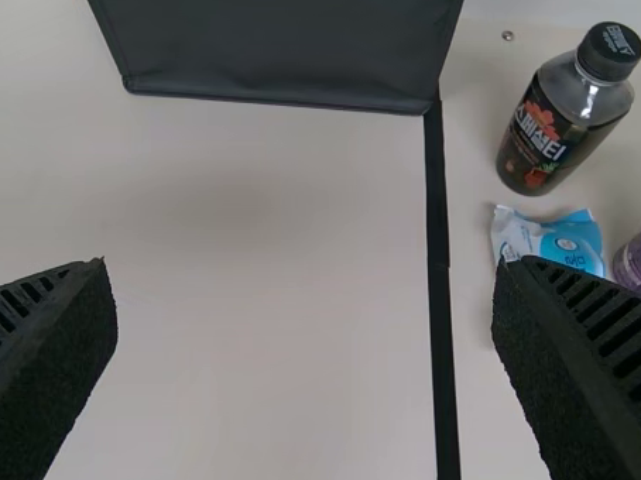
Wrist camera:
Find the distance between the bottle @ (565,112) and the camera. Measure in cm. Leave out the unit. 40.1
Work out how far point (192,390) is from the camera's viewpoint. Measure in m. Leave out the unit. 0.423
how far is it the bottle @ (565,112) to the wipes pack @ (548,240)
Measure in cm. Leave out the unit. 9.8
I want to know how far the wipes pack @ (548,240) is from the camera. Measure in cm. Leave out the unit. 42.3
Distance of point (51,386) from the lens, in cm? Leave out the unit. 8.9
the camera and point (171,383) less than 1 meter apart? Yes.
